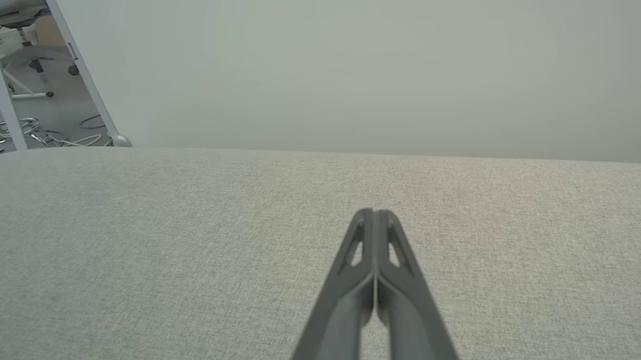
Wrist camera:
distance camera to point x=298, y=100 - 68 centimetres
range to point x=414, y=45 - 55 centimetres
z offset point x=532, y=33 from point x=63, y=218 - 9 centimetres
sensor-to-point x=63, y=79 distance - 256 centimetres
nearest pick (point x=230, y=264, point x=190, y=171) - point x=230, y=264
